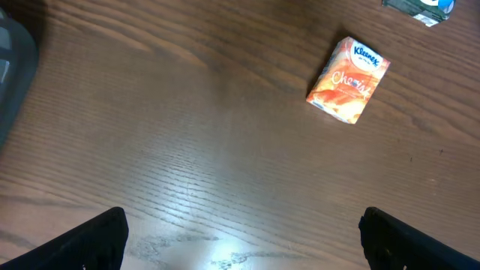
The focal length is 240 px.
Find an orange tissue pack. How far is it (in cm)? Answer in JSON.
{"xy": [349, 80], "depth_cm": 24.2}
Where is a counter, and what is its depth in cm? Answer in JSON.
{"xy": [188, 151], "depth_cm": 26.6}
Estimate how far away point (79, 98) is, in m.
0.252
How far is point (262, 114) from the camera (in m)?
0.269
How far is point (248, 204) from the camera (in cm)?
27.7
